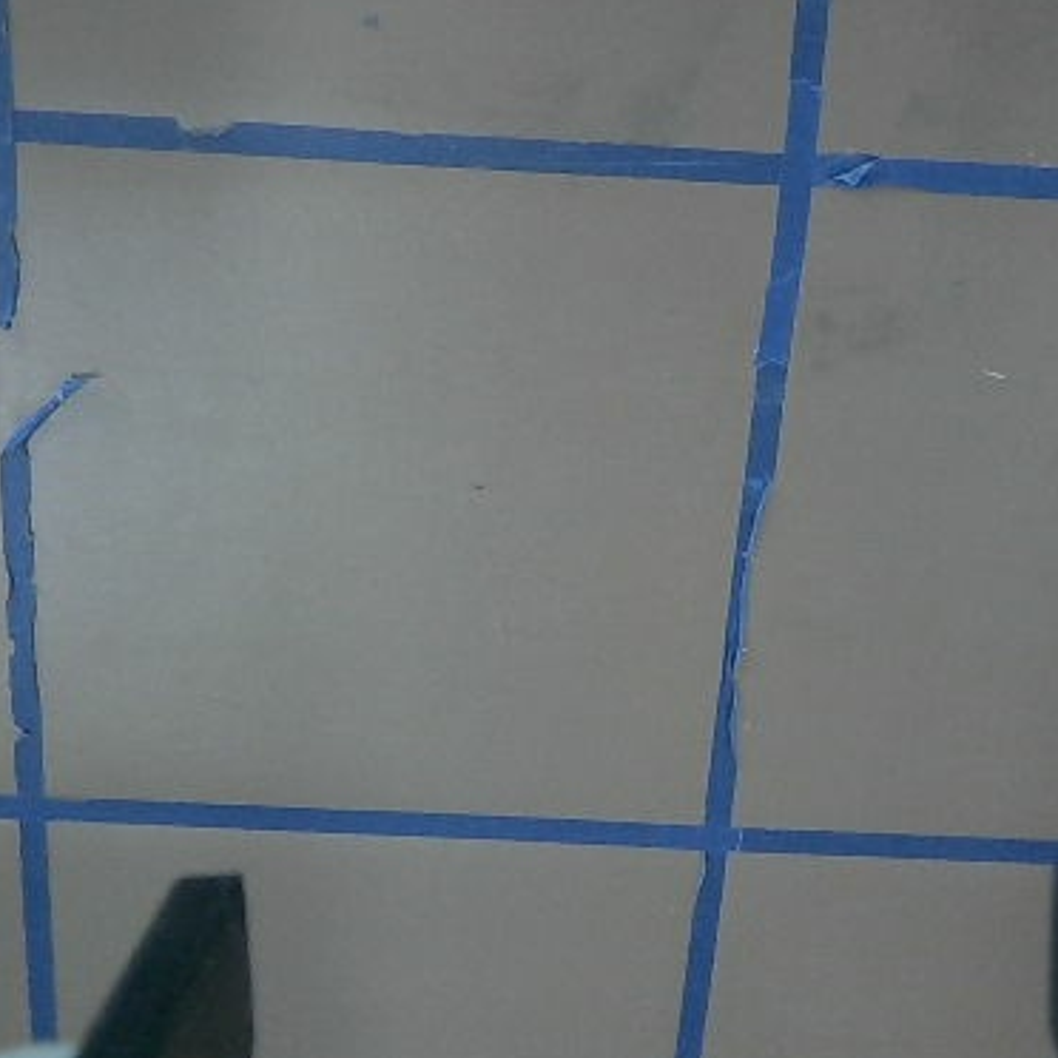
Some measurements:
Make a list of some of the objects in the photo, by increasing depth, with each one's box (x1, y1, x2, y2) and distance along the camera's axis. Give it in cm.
1. blue tape: [17, 111, 779, 185], 39.7 cm
2. blue tape: [0, 375, 91, 1038], 42.5 cm

